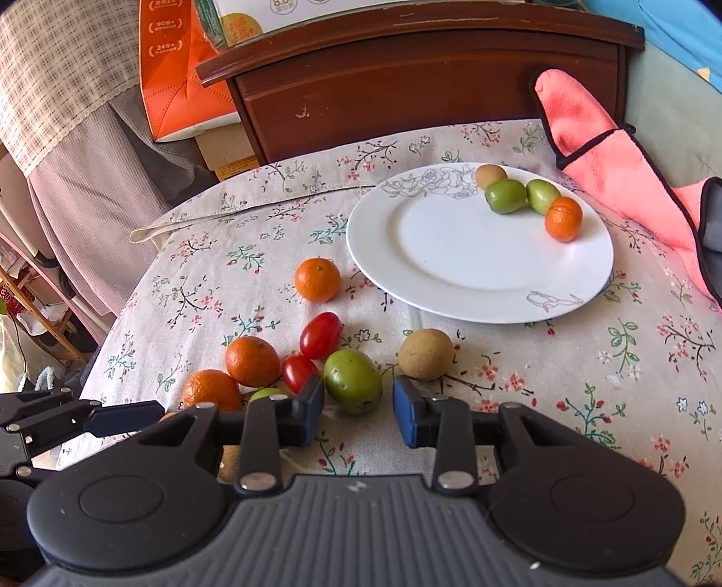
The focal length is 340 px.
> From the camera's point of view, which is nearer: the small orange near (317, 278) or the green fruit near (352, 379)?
green fruit
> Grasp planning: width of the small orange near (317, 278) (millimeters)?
30
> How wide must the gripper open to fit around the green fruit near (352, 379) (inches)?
1.3
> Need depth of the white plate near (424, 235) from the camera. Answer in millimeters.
246
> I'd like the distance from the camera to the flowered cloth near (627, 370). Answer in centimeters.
14.2
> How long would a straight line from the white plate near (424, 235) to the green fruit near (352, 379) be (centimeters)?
13.6
